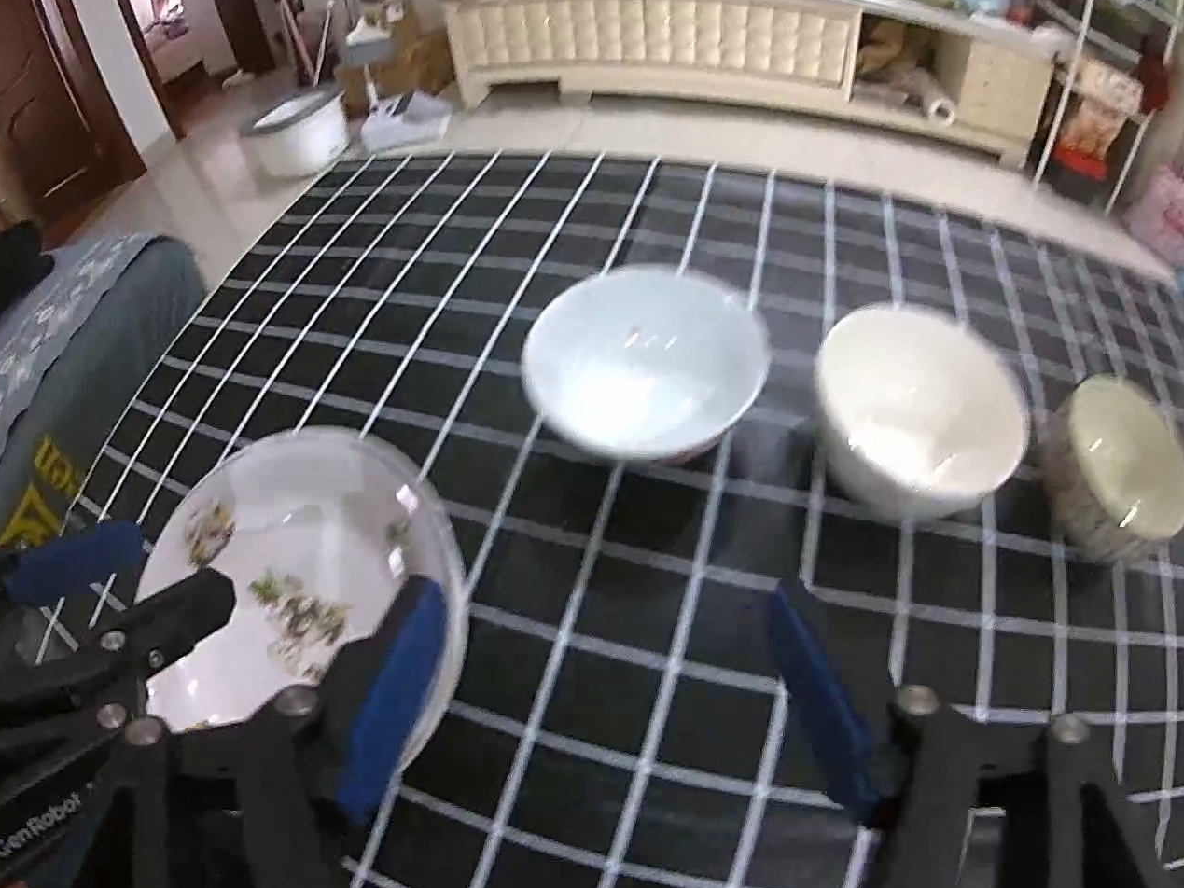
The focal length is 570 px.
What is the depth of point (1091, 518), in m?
0.20
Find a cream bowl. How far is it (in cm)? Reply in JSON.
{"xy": [921, 410], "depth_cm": 27.1}
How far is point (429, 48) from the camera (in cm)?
149.4
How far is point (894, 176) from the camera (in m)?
1.17
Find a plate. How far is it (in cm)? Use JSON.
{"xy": [296, 522], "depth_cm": 25.1}
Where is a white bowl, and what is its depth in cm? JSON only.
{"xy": [646, 373], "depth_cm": 29.8}
